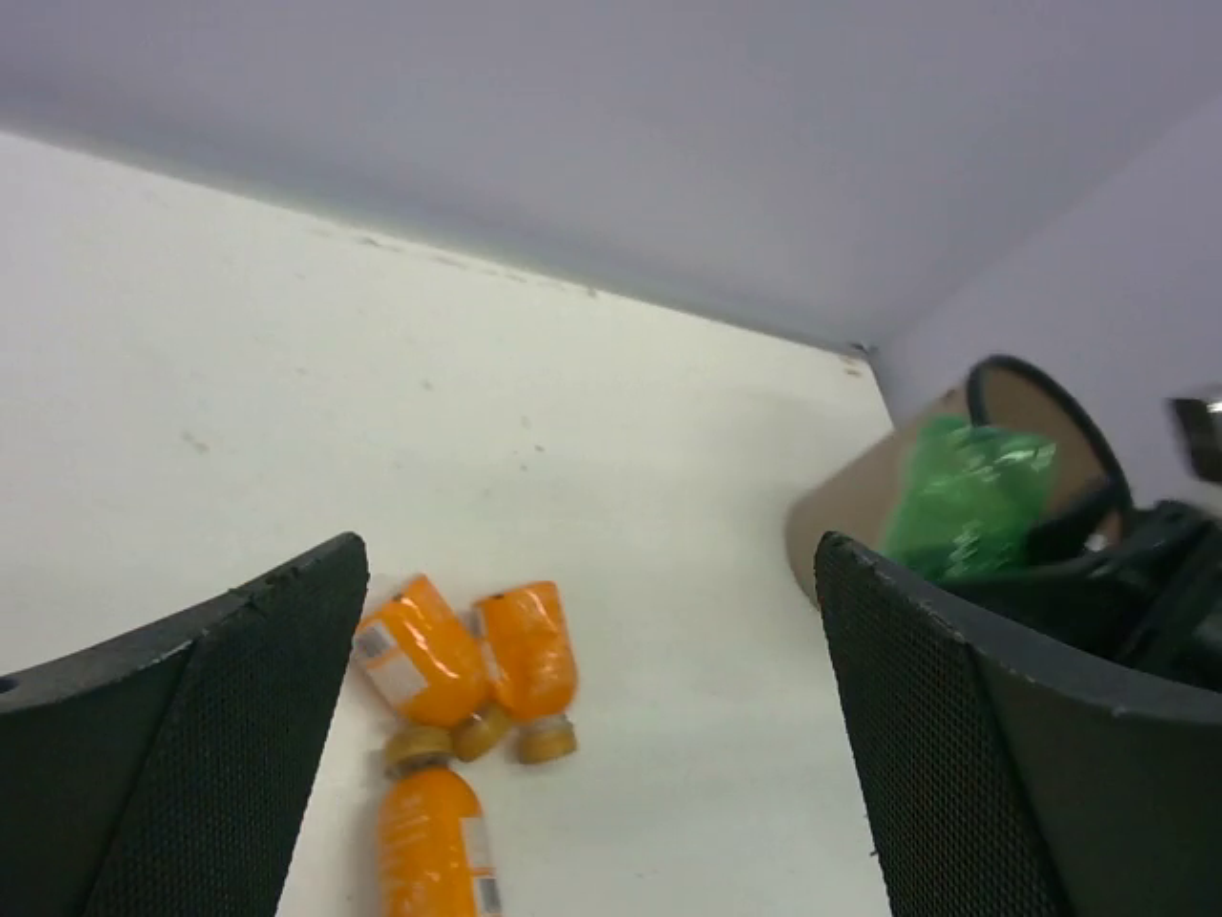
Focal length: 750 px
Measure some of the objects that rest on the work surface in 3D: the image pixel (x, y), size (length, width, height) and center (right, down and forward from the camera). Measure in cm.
orange pill bottle: [531, 665]; [11.2, 5.2, 5.6]; [-5.9, 15.0, 51.0] cm

